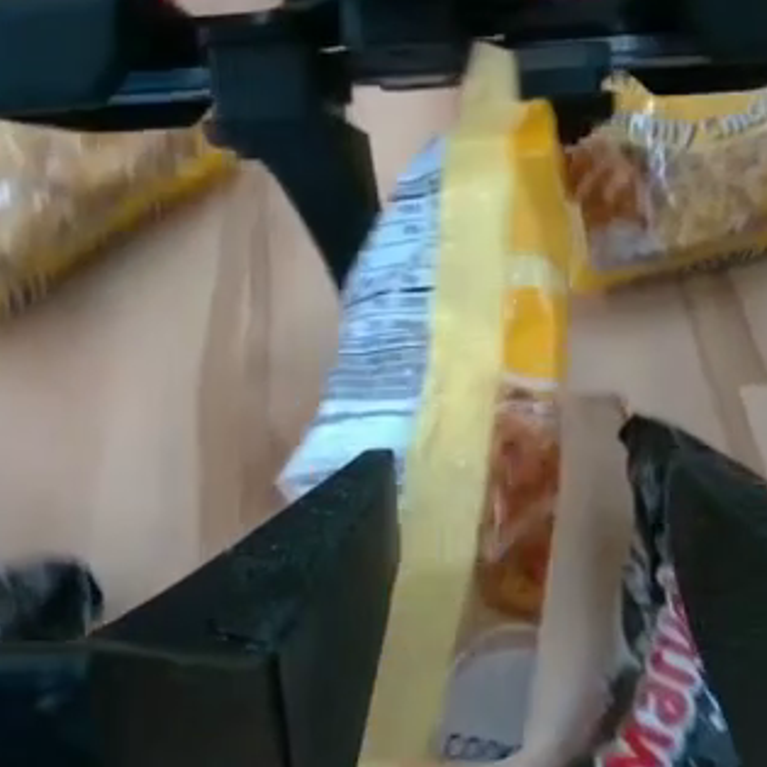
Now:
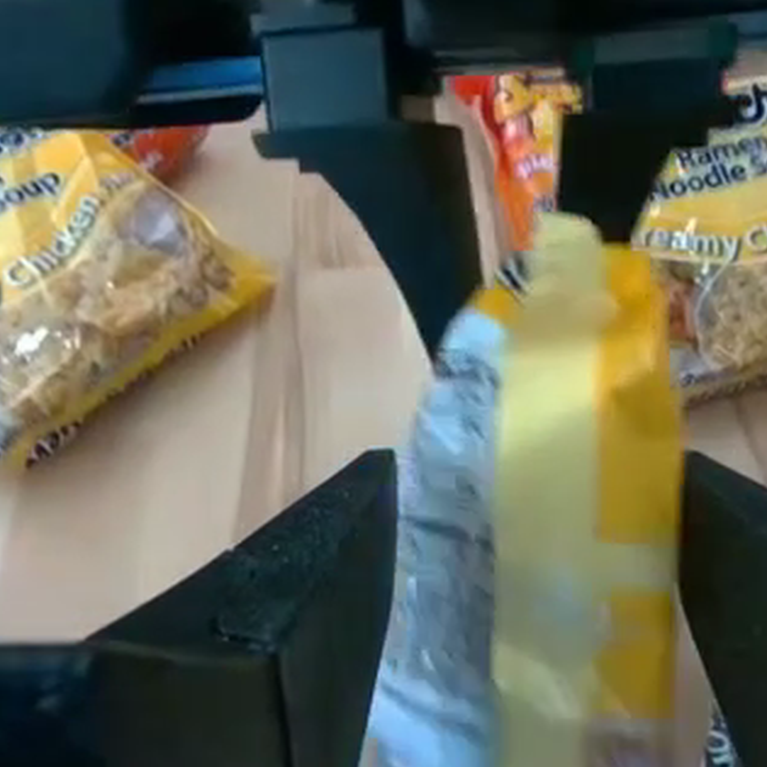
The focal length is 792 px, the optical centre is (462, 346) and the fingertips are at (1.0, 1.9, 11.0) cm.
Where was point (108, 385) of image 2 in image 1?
[78, 242]
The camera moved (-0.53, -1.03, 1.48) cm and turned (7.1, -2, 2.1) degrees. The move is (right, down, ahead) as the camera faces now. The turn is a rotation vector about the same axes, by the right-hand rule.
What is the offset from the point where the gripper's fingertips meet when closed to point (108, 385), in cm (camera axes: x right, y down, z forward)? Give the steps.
Same point in image 1: (78, 242)
Lens distortion: small, but the parallax is too slight for a reliable depth
Depth ≈ 26.4 cm
Right of the camera = (x − centre x) × depth / focal length = (108 − 462) × 26.4 / 792 = -11.8 cm
Down from the camera = (y − centre y) × depth / focal length = (385 − 346) × 26.4 / 792 = 1.3 cm
Offset = (right, down, depth) − fingertips = (-11.8, 1.3, 26.4) − (1.0, 1.9, 11.0) = (-12.8, -0.6, 15.4) cm
Between the fingers? no
